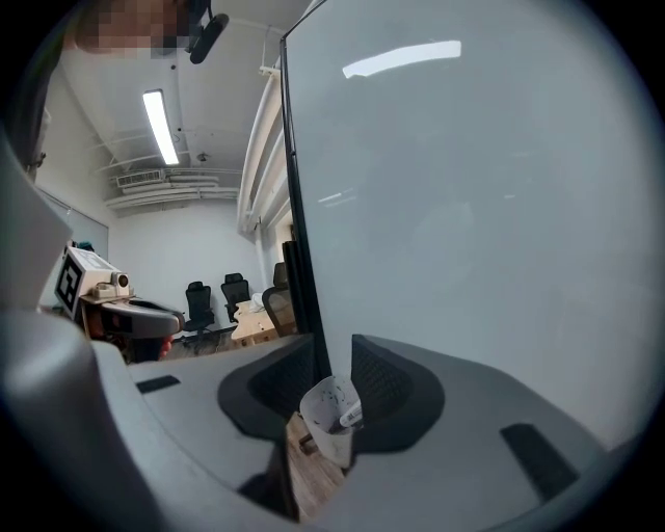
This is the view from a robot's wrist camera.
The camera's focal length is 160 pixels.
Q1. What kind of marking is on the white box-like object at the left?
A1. It has a black-and-white square marker pattern.

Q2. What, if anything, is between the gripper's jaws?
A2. A white cup-like container is between the jaws.

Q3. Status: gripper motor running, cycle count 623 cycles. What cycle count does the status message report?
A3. 623 cycles

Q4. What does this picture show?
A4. A fisheye view from a gripper shows a white cup-like container between its jaws, a large whiteboard-like panel on the right, and a room with office chairs behind.

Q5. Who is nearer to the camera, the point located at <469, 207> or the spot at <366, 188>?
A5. The point located at <469, 207>

